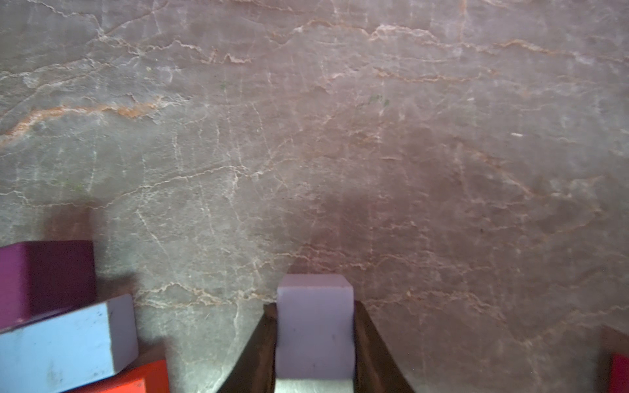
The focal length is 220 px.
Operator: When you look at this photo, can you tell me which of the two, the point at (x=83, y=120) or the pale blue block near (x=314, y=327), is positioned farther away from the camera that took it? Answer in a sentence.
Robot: The more distant is the point at (x=83, y=120).
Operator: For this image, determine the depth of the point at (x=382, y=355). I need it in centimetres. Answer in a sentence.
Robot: I'd estimate 6.6 cm.
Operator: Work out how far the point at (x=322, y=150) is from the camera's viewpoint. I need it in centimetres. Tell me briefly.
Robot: Around 12.6 cm.
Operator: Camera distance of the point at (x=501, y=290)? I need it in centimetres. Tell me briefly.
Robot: Roughly 11.4 cm from the viewpoint.
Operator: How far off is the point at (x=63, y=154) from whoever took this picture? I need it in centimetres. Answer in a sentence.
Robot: It's 12.4 cm away.
